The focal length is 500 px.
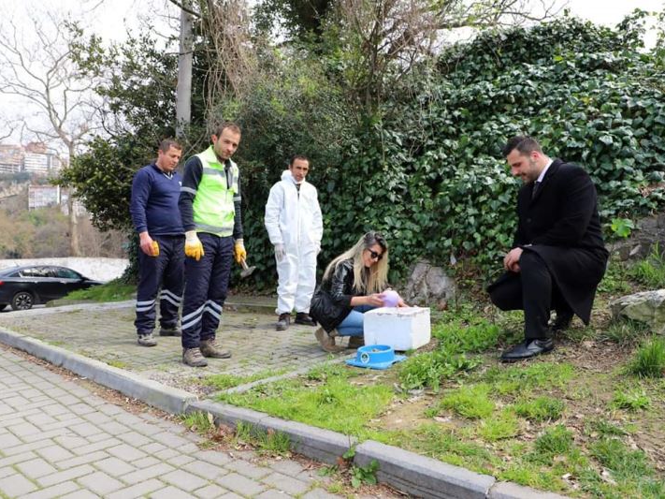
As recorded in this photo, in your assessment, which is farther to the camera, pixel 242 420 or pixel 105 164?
pixel 105 164

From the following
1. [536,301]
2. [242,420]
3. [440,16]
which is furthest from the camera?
[440,16]

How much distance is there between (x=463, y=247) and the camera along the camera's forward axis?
21.2 feet

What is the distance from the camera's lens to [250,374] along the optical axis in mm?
4108

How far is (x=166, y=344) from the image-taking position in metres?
5.42

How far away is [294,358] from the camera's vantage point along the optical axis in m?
4.72

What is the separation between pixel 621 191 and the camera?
5.73 meters

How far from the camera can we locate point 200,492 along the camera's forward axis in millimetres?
2443

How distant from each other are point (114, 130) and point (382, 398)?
1026cm

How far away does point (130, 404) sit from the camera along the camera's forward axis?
12.4 feet

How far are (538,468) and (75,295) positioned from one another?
43.0ft

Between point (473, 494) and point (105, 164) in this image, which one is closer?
point (473, 494)

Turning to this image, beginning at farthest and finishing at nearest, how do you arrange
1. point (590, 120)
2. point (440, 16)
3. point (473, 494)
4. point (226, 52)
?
1. point (226, 52)
2. point (440, 16)
3. point (590, 120)
4. point (473, 494)

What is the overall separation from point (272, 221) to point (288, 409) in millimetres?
3476

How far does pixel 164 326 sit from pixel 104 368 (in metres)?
1.68

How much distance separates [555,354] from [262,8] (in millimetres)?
11564

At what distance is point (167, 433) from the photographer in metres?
3.23

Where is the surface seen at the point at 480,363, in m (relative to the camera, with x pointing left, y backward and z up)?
(-1.13, -3.78, -0.87)

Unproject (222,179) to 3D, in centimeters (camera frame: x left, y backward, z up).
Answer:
(103, -468, 66)

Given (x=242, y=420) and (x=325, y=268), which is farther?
(x=325, y=268)

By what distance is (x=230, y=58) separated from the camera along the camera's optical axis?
361 inches

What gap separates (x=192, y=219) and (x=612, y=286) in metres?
4.25

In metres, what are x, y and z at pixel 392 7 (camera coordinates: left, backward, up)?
(-0.89, -7.39, 3.60)
